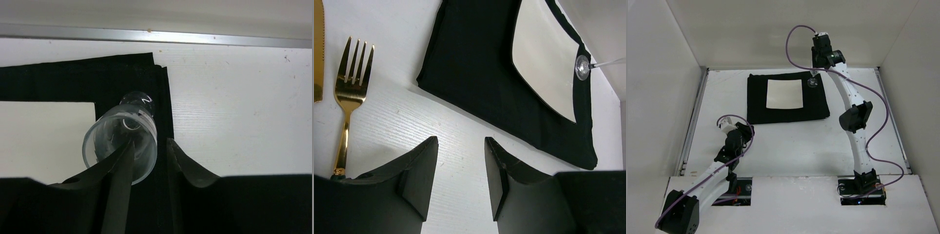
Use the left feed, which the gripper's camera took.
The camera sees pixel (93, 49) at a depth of 36 cm.
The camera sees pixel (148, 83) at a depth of 35 cm.
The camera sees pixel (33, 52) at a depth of 34 cm.
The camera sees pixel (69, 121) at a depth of 32 cm.
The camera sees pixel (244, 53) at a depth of 40 cm.
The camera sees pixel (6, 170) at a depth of 31 cm.
